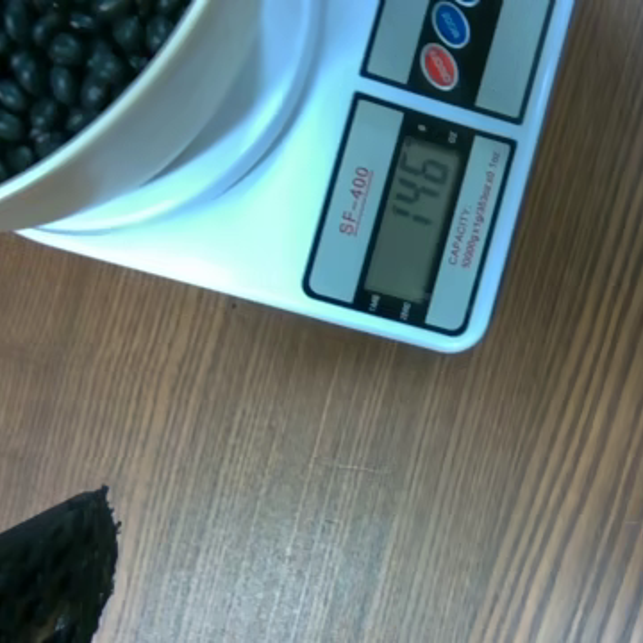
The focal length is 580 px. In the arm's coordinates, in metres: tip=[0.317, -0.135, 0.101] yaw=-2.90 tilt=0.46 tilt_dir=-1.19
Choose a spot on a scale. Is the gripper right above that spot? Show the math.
Scale: at (331, 211)
Spot straight below the gripper: (415, 418)
Error right in the picture ≈ -0.027 m
Error up in the picture ≈ 0.069 m
Picture right, in the arm's axes = (cos(yaw), sin(yaw)) = (cos(-2.90), sin(-2.90)) = (-0.971, -0.239)
Picture up, in the arm's axes = (-sin(yaw), cos(yaw)) = (0.239, -0.971)
Move = error right × picture right + error up × picture up = -0.027 × (-0.971, -0.239) + 0.069 × (0.239, -0.971) = (0.043, -0.061) m
Goal = tip + move = (0.317, -0.135) + (0.043, -0.061) = (0.360, -0.196) m
Length of the move = √(0.043² + (-0.061)²) = 0.075 m
Lined up (within 0.02 m)? 0.075 ≥ 0.02, so no
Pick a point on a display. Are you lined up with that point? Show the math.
Display: at (425, 172)
Spot straight below the gripper: (415, 418)
Error right in the picture ≈ 0.003 m
Error up in the picture ≈ 0.083 m
Picture right, in the arm's axes = (cos(yaw), sin(yaw)) = (cos(-2.90), sin(-2.90)) = (-0.971, -0.239)
Picture up, in the arm's axes = (-sin(yaw), cos(yaw)) = (0.239, -0.971)
Move = error right × picture right + error up × picture up = 0.003 × (-0.971, -0.239) + 0.083 × (0.239, -0.971) = (0.017, -0.081) m
Goal = tip + move = (0.317, -0.135) + (0.017, -0.081) = (0.334, -0.216) m
Length of the move = √(0.017² + (-0.081)²) = 0.083 m
Lined up (within 0.02 m)? 0.083 ≥ 0.02, so no
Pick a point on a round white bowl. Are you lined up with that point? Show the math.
Round white bowl: at (152, 122)
Spot straight below the gripper: (415, 418)
Error right in the picture ≈ -0.051 m
Error up in the picture ≈ 0.073 m
Picture right, in the arm's axes = (cos(yaw), sin(yaw)) = (cos(-2.90), sin(-2.90)) = (-0.971, -0.239)
Picture up, in the arm's axes = (-sin(yaw), cos(yaw)) = (0.239, -0.971)
Move = error right × picture right + error up × picture up = -0.051 × (-0.971, -0.239) + 0.073 × (0.239, -0.971) = (0.067, -0.059) m
Goal = tip + move = (0.317, -0.135) + (0.067, -0.059) = (0.384, -0.194) m
Length of the move = √(0.067² + (-0.059)²) = 0.089 m
Lined up (within 0.02 m)? 0.089 ≥ 0.02, so no
